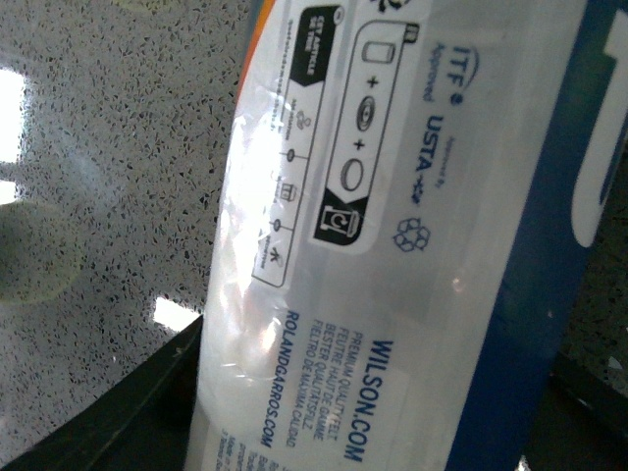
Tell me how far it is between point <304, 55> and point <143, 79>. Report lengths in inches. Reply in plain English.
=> distance from point <304, 55> to point <143, 79> is roughly 4.7in
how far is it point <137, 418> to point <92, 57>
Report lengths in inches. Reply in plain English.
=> The actual distance between point <137, 418> and point <92, 57> is close to 6.6in.
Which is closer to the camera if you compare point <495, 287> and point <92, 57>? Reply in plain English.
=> Between point <495, 287> and point <92, 57>, the one closer to the camera is point <495, 287>.
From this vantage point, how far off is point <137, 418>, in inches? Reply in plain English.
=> Point <137, 418> sits 2.6in from the camera.
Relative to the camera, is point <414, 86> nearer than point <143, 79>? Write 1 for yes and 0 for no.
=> 1
